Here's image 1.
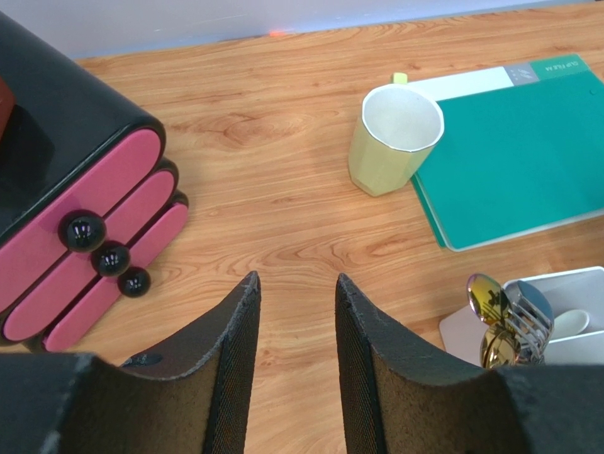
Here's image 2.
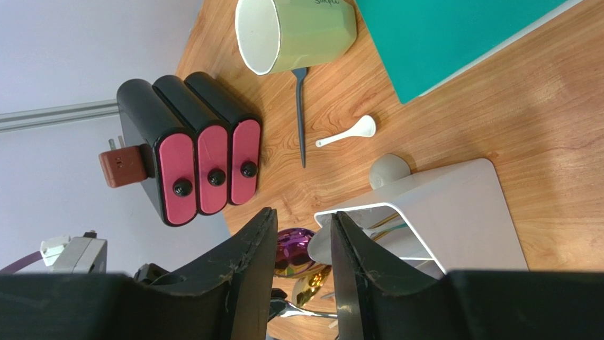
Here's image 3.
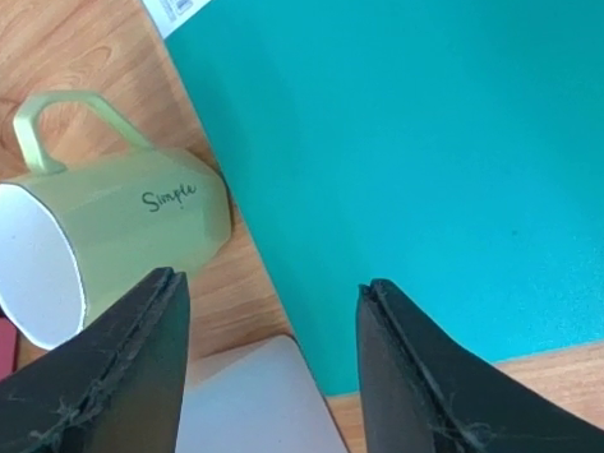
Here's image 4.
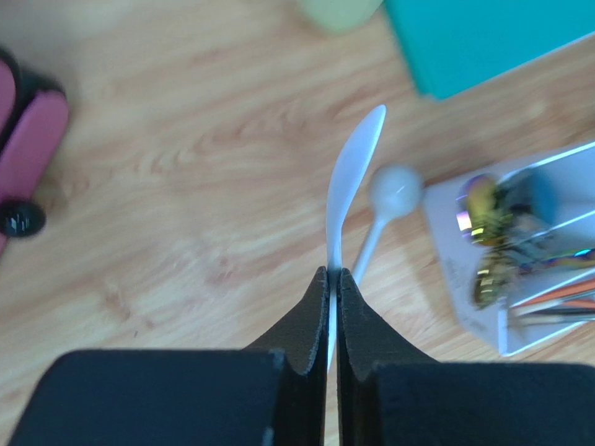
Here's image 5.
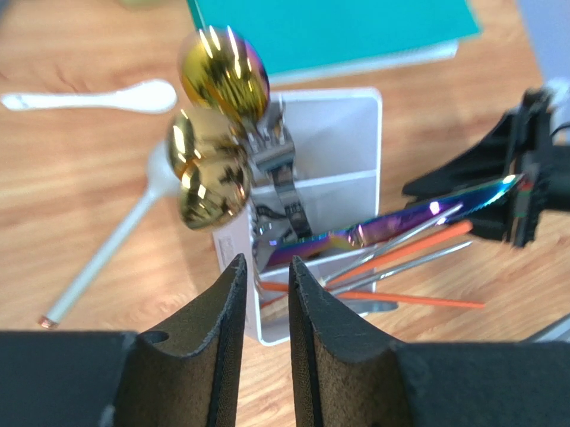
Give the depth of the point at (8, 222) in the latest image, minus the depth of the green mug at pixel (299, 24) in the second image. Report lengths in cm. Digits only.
-4.1
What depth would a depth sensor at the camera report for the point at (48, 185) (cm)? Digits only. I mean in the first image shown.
26.0
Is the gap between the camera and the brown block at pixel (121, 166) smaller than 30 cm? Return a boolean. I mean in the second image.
False
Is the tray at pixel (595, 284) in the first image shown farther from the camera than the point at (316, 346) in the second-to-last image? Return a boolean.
True
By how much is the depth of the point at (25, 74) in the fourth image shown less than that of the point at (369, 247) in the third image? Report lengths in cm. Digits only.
9.5
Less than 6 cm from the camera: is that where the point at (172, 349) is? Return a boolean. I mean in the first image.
False
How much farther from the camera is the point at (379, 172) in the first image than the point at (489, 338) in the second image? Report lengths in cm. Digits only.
39.8
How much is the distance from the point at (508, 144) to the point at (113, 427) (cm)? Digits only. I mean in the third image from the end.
25.1
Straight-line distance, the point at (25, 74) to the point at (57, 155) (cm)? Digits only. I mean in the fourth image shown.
7.2
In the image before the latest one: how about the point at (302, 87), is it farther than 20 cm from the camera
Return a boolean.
True
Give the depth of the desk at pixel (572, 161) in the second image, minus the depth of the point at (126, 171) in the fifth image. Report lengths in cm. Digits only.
-6.1
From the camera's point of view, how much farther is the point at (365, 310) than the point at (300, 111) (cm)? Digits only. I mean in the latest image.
4.1
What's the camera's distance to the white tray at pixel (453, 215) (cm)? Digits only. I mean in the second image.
24.7
